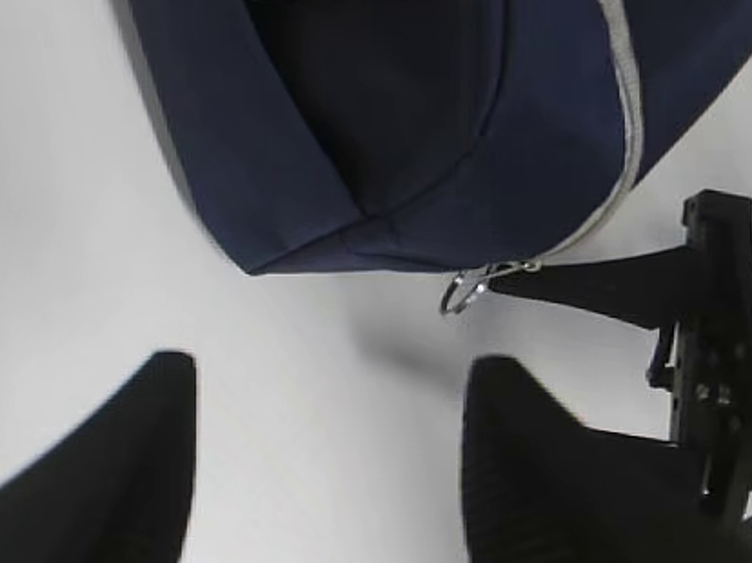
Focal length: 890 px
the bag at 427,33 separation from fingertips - 11.4 centimetres
